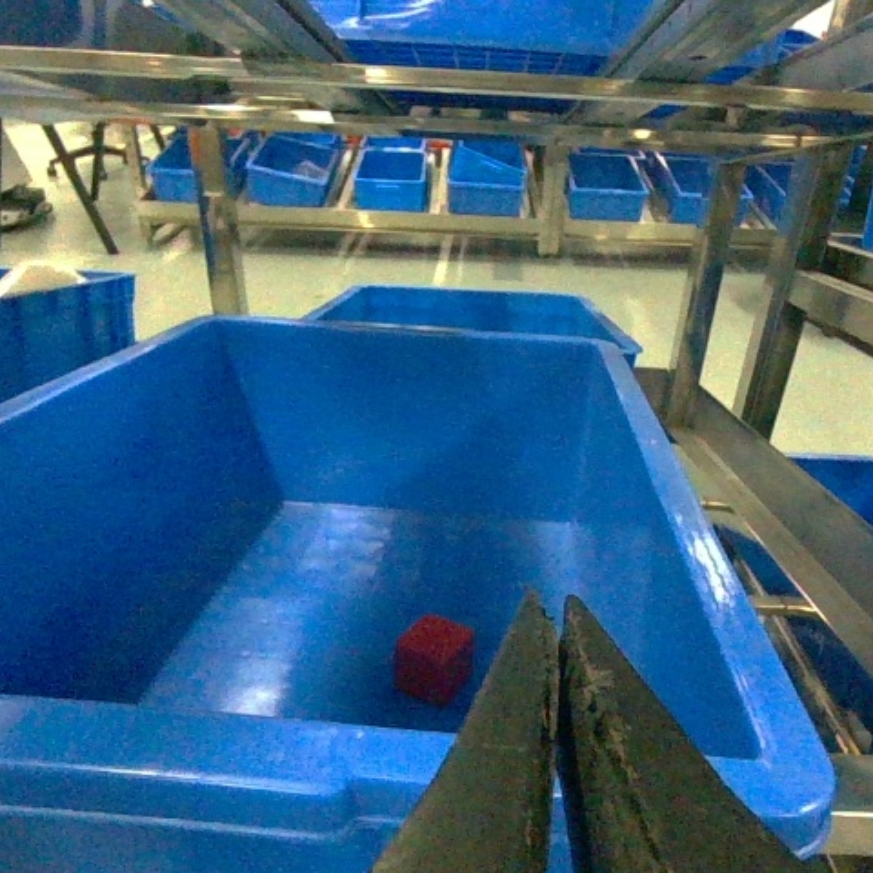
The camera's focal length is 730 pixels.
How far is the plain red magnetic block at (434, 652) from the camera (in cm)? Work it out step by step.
Real size ≈ 4.9 cm
Edge pixels: (417, 698), (448, 620)
Apparent size = √((448 - 417)² + (698 - 620)²) = 84 px
Depth = focal length · real size / apparent size = 730 · 4.9 / 84 = 42.6 cm
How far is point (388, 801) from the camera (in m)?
0.167
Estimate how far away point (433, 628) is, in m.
0.443
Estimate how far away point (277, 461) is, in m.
0.662
